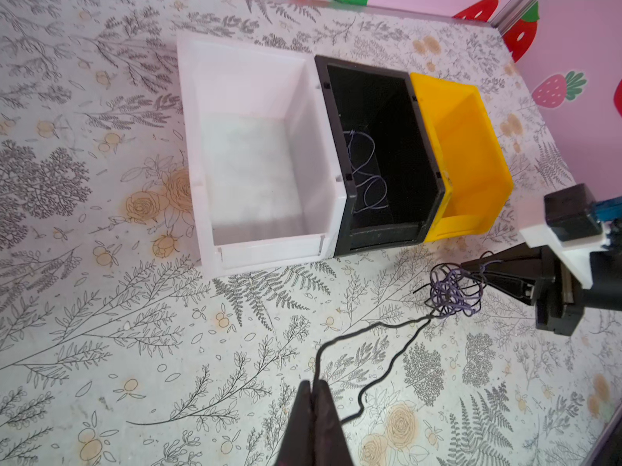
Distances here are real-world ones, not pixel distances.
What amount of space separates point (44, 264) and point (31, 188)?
6.1cm

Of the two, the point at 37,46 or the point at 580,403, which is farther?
the point at 580,403

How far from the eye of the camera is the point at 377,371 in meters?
0.27

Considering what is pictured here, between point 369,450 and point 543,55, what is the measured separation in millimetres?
786

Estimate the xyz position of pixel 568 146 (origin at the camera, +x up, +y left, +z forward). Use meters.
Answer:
(0.176, -0.562, 0.563)

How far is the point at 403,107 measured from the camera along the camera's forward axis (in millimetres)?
300

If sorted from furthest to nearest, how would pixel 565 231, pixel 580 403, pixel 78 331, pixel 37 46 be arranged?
pixel 580 403
pixel 37 46
pixel 565 231
pixel 78 331

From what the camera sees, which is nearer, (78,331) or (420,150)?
(78,331)

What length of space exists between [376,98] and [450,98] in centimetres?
11.1

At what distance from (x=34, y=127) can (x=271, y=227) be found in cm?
21.3

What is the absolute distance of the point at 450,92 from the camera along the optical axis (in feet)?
1.10

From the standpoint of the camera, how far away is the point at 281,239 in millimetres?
225

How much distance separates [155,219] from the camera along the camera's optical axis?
239 mm

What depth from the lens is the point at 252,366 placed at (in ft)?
0.76

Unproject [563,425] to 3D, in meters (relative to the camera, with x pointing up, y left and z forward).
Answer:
(-0.239, -0.335, 0.330)

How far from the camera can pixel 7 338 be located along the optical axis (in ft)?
0.61

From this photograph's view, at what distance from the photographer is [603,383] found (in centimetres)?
37.7

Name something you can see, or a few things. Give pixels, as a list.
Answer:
- thin black cable (377, 324)
